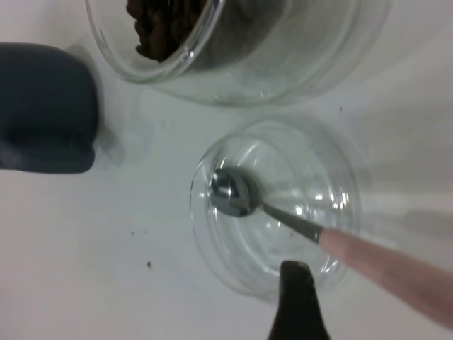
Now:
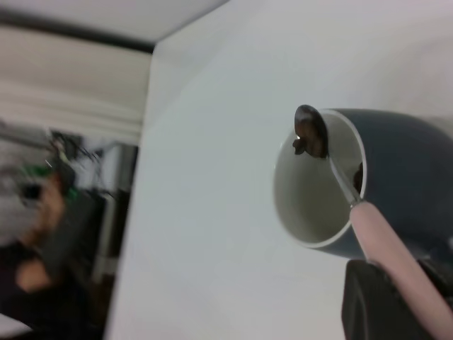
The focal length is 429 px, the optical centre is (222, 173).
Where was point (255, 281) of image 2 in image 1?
[18, 240]
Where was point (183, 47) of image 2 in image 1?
out of view
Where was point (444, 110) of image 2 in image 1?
[77, 38]
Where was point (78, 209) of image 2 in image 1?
out of view
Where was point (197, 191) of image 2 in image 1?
out of view
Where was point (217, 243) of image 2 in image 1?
out of view
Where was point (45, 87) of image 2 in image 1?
out of view
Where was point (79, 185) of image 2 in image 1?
out of view
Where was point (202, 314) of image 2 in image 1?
out of view
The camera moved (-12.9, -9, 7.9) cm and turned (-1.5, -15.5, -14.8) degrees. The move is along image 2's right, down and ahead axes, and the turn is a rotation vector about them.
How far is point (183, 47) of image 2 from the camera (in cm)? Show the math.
In image 1: out of view, so can't triangulate
Estimated depth ≈ 66.4 cm
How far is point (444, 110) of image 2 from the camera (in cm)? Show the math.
In image 1: (77, 38)
Lens distortion: small
Corrected for the turn = (77, 38) rotated by (1.5, 15.5, 14.8) degrees = (235, 14)
Disparity in x = 235 - 444 = -209 px
Pixels from centre = 235 - 222 = 13 px
Depth = (focal length × move right - pixels from centre × move ahead) / disparity = (429 × (-12.9) - 13 × 7.9) / (-209) = (-5534.1 - 102.7) / (-209) = -5636.8 / (-209) = 27.0 cm
